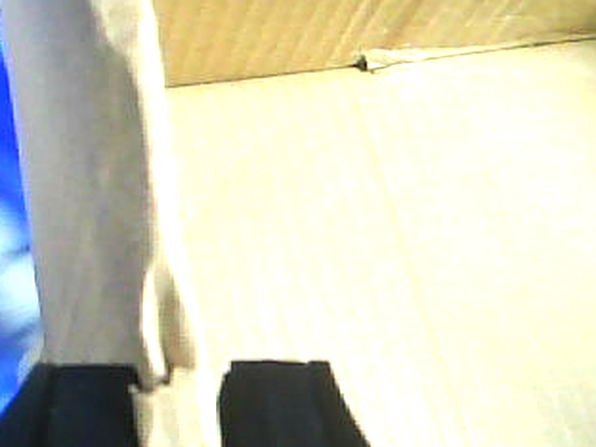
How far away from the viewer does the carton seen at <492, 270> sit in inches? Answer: 13.4
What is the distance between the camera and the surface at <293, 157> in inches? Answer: 13.1
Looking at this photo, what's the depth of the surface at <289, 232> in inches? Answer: 12.6
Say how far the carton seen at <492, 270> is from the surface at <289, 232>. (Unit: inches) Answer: 2.8
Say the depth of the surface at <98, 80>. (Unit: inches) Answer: 4.6
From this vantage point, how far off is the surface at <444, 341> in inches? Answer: 12.8
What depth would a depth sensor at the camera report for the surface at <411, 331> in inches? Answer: 12.7
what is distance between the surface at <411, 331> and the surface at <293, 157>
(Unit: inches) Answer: 2.7
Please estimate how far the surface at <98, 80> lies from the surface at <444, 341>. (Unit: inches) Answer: 8.9
